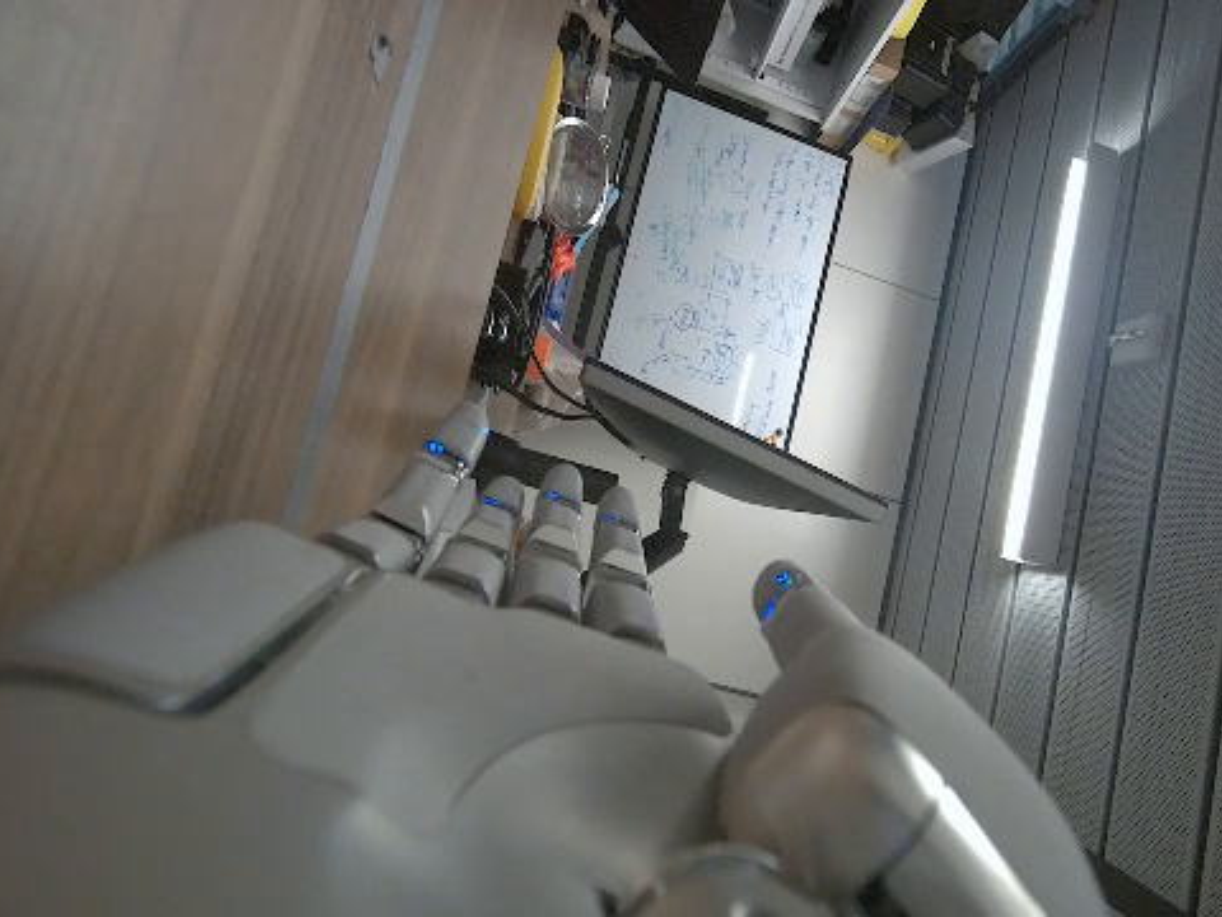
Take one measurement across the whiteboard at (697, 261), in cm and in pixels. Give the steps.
Actual size ≈ 73.9 cm
Endpoints: (629, 244), (817, 291)
Apparent size = √((817 − 629)² + (291 − 244)²) = 194 px
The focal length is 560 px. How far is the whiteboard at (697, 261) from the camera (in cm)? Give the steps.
Depth = focal length × actual size ÷ apparent size = 560 × 73.9 ÷ 194 = 213.3 cm
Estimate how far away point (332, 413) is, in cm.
26.3
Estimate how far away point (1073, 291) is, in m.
1.72
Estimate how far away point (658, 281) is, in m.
2.07
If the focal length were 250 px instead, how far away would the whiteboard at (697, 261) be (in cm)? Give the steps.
Depth = focal length × actual size ÷ apparent size = 250 × 73.9 ÷ 194 = 95.2 cm
